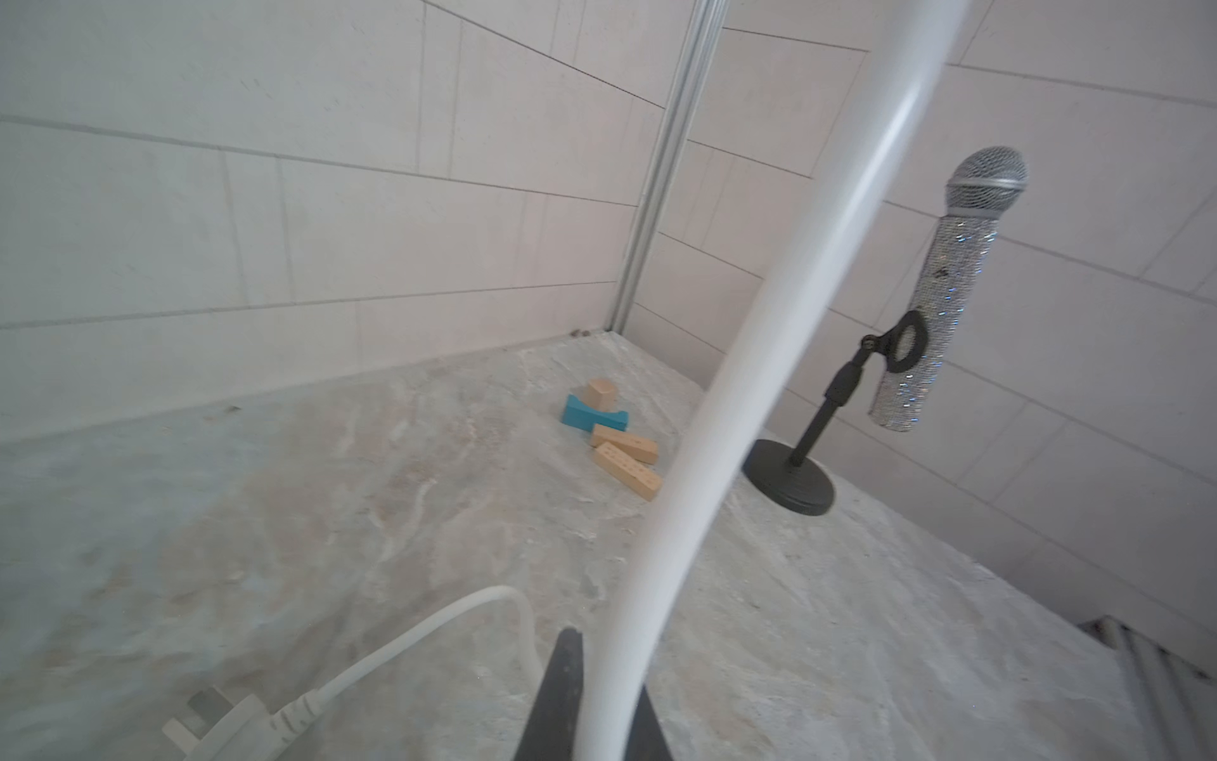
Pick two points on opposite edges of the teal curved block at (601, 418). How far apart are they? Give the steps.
True span: about 7.1 cm
Opposite edges: (565, 408), (626, 426)
Span in pixels = sqrt((626 - 565)^2 + (426 - 408)^2) = 64 px
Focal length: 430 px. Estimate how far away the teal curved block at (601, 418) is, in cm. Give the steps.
Depth = focal length * true span / span in pixels = 430 * 7.1 / 64 = 47.7 cm
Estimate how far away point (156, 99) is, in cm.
29.0
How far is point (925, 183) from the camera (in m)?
0.504
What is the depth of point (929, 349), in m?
0.388
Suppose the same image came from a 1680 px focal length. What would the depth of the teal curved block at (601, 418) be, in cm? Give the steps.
Depth = focal length * true span / span in pixels = 1680 * 7.1 / 64 = 186.4 cm
